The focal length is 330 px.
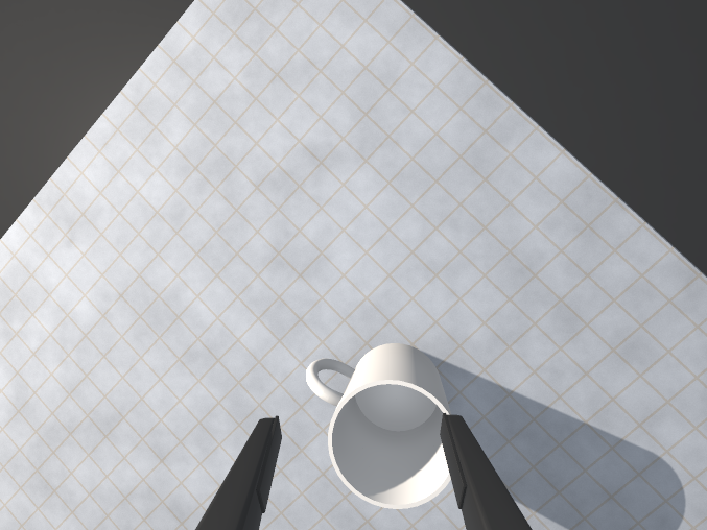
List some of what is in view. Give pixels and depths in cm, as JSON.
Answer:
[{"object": "mug", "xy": [386, 426], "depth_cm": 33.0}]

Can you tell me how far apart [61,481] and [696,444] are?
0.67 meters

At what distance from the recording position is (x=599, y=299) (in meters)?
0.30

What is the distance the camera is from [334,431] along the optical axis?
0.24 meters

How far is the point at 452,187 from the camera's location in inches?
12.69

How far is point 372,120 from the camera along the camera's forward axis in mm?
334

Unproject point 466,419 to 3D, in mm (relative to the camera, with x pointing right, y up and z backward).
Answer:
(111, -152, -322)

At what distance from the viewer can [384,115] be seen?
13.08 inches

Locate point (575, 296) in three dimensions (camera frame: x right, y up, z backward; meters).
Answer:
(0.208, -0.029, -0.306)

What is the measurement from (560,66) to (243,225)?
1.28 m

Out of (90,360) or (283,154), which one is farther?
(90,360)

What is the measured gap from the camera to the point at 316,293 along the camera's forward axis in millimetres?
344

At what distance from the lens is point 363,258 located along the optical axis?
13.24 inches

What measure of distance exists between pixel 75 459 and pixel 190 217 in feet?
1.03

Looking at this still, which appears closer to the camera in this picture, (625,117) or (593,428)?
(593,428)

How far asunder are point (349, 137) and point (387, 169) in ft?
0.17

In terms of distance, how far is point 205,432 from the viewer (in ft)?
1.20

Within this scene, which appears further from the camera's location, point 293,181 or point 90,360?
point 90,360
